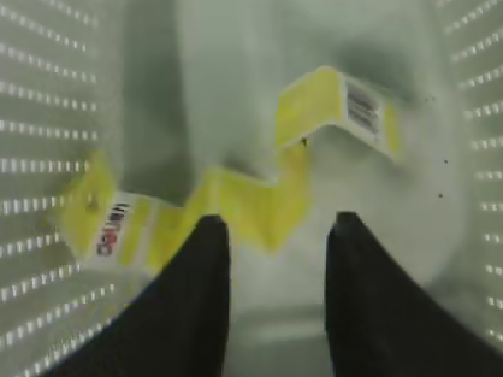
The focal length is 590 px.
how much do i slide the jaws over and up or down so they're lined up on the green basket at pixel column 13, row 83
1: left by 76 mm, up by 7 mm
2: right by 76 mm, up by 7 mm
1

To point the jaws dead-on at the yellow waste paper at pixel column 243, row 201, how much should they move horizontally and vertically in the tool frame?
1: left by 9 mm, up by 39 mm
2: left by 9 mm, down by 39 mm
2

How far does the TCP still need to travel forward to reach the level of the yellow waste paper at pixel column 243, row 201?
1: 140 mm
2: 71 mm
2

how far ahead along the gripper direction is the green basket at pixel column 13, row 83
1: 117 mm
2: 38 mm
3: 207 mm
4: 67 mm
4

